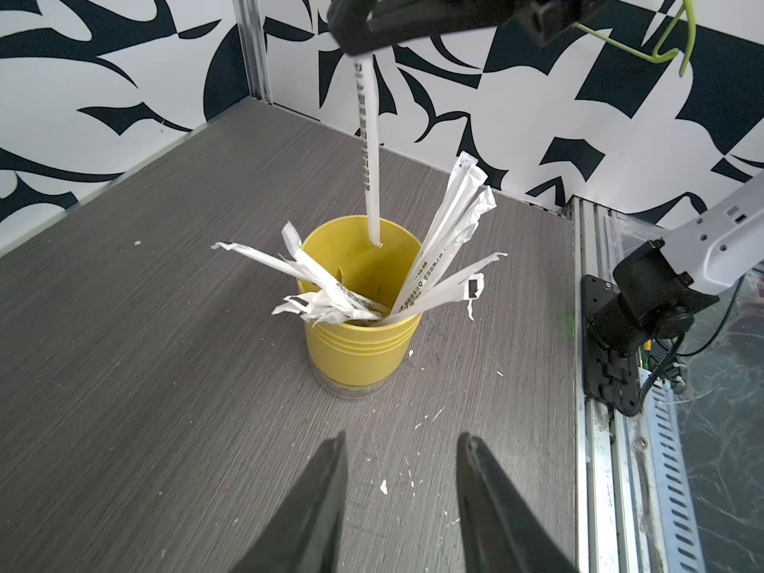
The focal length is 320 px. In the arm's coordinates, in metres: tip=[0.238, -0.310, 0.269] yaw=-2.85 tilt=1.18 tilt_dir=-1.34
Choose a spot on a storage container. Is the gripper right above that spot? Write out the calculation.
Storage container: pixel (360, 343)
Where the gripper would land: (356, 531)
Gap right in the image ≈ -0.012 m
Gap up in the image ≈ 0.100 m
Image right, in the arm's axes = (cos(yaw), sin(yaw)) = (cos(-2.85), sin(-2.85)) = (-0.958, -0.287)
Image up, in the arm's axes = (-sin(yaw), cos(yaw)) = (0.287, -0.958)
Move = gap right × image right + gap up × image up = -0.012 × (-0.958, -0.287) + 0.100 × (0.287, -0.958) = (0.040, -0.092) m
Target = tip + move = (0.238, -0.310) + (0.040, -0.092) = (0.278, -0.402) m
Length of the move = √(0.040² + (-0.092)²) = 0.100 m
Lined up (within 0.02 m)? 0.100 ≥ 0.02, so no
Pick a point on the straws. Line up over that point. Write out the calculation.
Straws: pixel (446, 234)
Where the gripper would land: (356, 531)
Gap right in the image ≈ 0.048 m
Gap up in the image ≈ 0.162 m
Image right, in the arm's axes = (cos(yaw), sin(yaw)) = (cos(-2.85), sin(-2.85)) = (-0.958, -0.287)
Image up, in the arm's axes = (-sin(yaw), cos(yaw)) = (0.287, -0.958)
Move = gap right × image right + gap up × image up = 0.048 × (-0.958, -0.287) + 0.162 × (0.287, -0.958) = (0.001, -0.169) m
Target = tip + move = (0.238, -0.310) + (0.001, -0.169) = (0.239, -0.479) m
Length of the move = √(0.001² + (-0.169)²) = 0.169 m
Lined up already (within 0.02 m)? 0.169 ≥ 0.02, so no
